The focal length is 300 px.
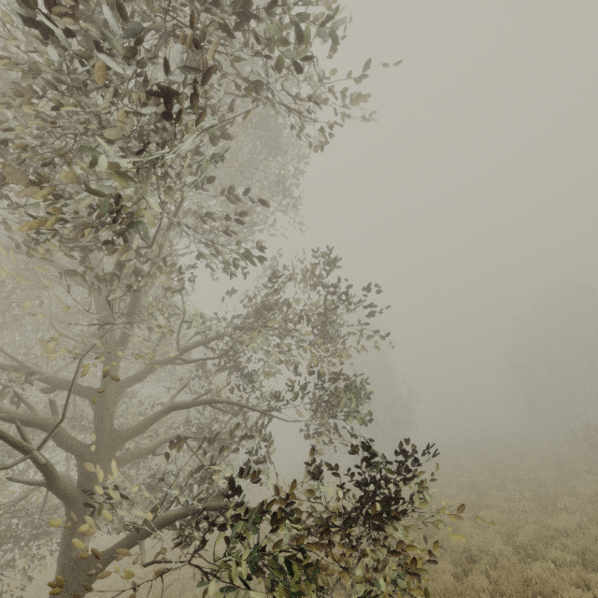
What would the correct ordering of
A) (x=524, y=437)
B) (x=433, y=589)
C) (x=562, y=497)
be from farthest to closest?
(x=524, y=437) → (x=562, y=497) → (x=433, y=589)

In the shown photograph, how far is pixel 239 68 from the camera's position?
7.85 meters

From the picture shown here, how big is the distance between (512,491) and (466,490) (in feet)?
6.39

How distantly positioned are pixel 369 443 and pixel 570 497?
1250 cm

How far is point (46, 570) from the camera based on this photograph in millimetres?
7512

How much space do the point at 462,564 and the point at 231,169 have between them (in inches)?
501

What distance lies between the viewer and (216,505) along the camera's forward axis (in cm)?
522

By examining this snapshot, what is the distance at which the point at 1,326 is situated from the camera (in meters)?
8.05

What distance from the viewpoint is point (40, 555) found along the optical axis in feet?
24.7

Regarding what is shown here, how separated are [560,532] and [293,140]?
14.3 m

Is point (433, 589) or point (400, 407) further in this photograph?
point (400, 407)

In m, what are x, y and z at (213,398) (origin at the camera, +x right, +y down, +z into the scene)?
(-1.98, 2.30, 6.91)

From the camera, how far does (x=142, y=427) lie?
20.4 feet

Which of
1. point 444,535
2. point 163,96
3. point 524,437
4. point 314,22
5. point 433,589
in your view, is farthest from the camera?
point 524,437

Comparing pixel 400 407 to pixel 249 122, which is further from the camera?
pixel 400 407

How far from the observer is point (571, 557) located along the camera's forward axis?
770 centimetres

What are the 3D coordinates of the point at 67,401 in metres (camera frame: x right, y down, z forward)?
(-3.15, 1.40, 4.08)

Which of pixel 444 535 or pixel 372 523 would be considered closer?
pixel 372 523

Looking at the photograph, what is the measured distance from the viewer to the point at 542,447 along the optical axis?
24.0 meters

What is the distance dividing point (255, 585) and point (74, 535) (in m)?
6.59
